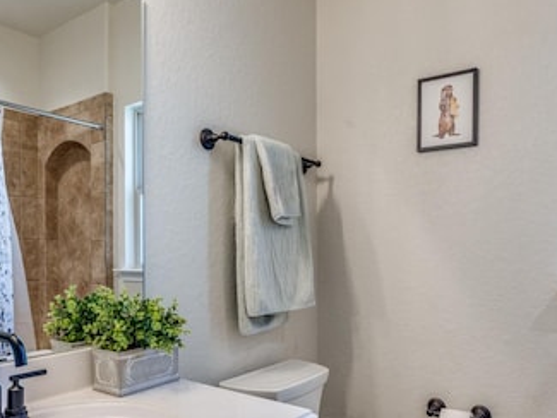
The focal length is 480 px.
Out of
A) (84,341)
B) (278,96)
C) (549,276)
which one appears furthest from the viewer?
(278,96)

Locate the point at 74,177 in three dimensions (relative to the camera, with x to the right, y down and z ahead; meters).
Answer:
(-0.51, -0.08, 1.18)

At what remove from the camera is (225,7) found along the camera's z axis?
1.67 meters

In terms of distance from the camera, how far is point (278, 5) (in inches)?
75.6

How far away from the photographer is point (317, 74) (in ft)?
6.96

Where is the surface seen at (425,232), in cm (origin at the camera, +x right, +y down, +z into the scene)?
(54, 10, 181)

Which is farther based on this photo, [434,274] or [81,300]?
[434,274]

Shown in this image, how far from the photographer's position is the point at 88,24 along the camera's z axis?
1245 millimetres

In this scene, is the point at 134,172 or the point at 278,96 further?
the point at 278,96

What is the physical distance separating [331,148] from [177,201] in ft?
2.81

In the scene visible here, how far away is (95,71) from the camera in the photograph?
4.10ft

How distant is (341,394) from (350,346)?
209mm

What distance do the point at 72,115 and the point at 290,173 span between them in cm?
75

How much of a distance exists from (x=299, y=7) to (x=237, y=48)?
483 millimetres

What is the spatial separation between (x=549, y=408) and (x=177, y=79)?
158 centimetres

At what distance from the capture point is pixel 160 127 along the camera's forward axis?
1383 mm

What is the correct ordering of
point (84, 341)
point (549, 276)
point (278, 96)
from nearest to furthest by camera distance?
point (84, 341) < point (549, 276) < point (278, 96)

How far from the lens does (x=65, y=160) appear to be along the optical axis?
1172 millimetres

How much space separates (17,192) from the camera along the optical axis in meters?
1.05

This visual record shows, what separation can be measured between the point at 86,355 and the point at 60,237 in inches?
11.7

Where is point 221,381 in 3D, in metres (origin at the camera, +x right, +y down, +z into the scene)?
(-0.19, 0.56, 1.49)

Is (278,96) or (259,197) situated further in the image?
(278,96)

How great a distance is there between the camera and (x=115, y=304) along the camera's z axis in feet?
3.72
